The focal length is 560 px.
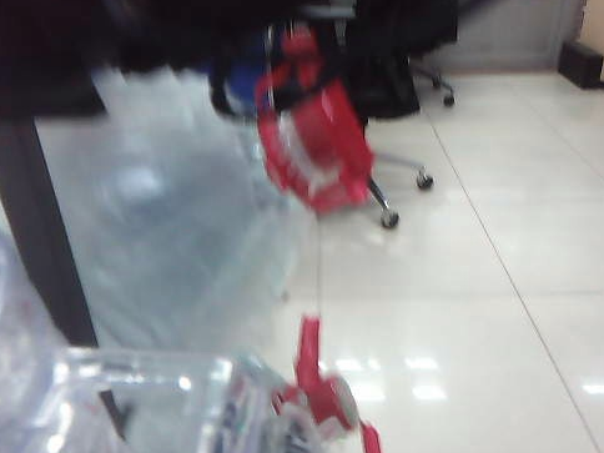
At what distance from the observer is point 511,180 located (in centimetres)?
235.8

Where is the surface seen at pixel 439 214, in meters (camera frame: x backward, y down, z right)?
(-2.140, -0.048, 0.526)

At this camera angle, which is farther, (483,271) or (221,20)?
(483,271)

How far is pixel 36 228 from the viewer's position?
0.307 metres

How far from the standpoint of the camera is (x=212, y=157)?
0.398 m

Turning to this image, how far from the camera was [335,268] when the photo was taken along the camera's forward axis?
73.12 inches

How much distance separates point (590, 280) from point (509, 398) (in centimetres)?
59.9

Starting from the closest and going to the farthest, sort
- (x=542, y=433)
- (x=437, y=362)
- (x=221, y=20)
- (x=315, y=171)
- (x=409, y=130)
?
(x=221, y=20) → (x=315, y=171) → (x=542, y=433) → (x=437, y=362) → (x=409, y=130)

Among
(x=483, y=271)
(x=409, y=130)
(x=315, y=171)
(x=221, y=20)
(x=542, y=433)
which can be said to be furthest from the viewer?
(x=409, y=130)

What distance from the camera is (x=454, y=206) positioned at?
2.184 m

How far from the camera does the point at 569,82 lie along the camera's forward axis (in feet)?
11.601

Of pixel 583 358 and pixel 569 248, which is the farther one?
pixel 569 248

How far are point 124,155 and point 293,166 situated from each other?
11.9 cm

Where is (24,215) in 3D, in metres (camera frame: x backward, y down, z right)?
(-0.303, -0.006, -0.145)

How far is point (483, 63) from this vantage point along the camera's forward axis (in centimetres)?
369.5

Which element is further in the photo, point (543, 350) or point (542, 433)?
point (543, 350)

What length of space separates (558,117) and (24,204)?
10.315ft

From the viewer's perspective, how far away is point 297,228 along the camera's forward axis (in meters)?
0.447

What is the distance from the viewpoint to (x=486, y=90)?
349.0 cm

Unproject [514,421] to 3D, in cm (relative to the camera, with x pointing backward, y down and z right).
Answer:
(-128.5, 44.0, 48.1)

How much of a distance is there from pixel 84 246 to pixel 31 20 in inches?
9.42

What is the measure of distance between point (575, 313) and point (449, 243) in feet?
1.572

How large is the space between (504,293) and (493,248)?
255 mm
